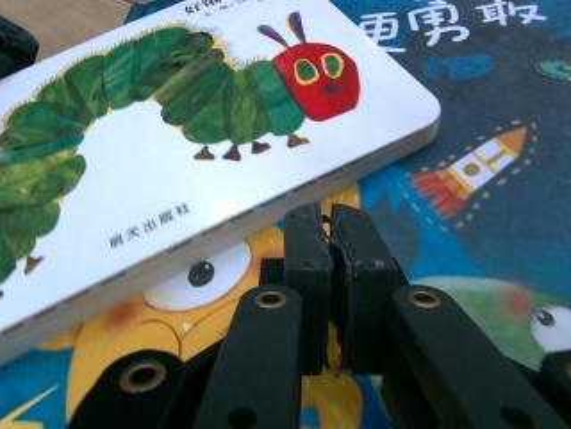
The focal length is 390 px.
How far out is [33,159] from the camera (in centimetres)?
14.2

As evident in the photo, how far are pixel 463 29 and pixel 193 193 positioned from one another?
0.123 m

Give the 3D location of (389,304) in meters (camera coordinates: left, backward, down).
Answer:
(-0.019, -0.070, 0.016)

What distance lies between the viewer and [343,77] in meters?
0.135

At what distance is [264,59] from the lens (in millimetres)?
147

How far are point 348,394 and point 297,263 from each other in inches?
1.56

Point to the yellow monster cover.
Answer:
(182, 356)

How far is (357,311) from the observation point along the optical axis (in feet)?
0.239

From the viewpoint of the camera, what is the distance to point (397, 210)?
0.116m

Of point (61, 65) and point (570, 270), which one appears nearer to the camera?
point (570, 270)

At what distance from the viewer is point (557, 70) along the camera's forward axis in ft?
0.427

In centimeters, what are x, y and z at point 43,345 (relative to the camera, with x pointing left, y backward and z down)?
(7.4, -11.8, 4.0)

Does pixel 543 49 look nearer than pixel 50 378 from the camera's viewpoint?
No

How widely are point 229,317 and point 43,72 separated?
14.5 cm

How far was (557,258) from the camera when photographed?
98 millimetres

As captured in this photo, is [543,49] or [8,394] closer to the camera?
[8,394]

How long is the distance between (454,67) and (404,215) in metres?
0.067

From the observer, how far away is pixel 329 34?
14.8cm
